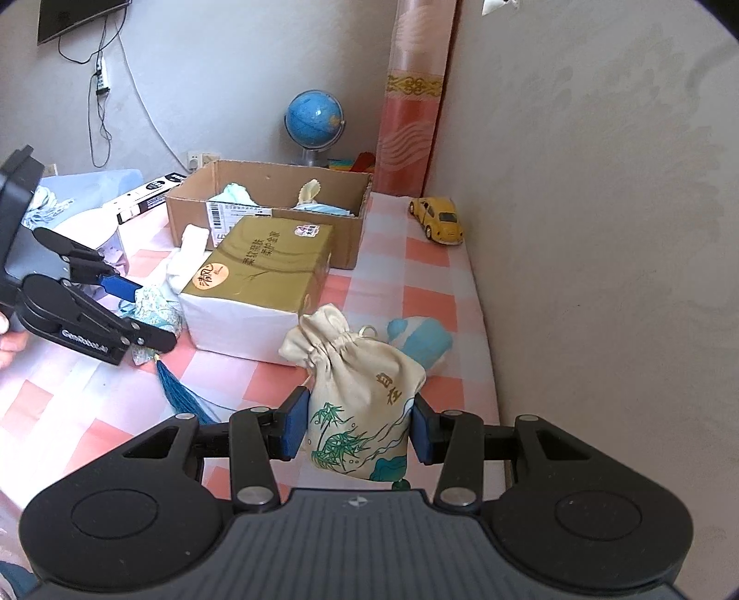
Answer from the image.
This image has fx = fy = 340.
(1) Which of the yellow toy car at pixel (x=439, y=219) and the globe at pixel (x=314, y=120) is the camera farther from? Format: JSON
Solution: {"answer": "globe"}
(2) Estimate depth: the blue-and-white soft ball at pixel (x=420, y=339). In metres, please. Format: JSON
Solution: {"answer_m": 0.249}
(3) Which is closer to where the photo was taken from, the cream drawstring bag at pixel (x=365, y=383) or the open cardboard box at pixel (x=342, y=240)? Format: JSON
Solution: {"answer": "cream drawstring bag"}
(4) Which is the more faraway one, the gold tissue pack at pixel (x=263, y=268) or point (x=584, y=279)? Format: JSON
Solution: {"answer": "gold tissue pack at pixel (x=263, y=268)"}
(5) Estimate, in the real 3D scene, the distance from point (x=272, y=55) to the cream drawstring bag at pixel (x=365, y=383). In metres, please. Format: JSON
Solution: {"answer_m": 1.371}
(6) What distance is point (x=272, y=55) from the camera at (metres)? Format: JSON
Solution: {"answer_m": 0.995}
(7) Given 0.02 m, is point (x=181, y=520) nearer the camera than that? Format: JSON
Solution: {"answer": false}
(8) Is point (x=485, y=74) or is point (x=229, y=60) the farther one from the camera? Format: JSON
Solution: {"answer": "point (x=229, y=60)"}
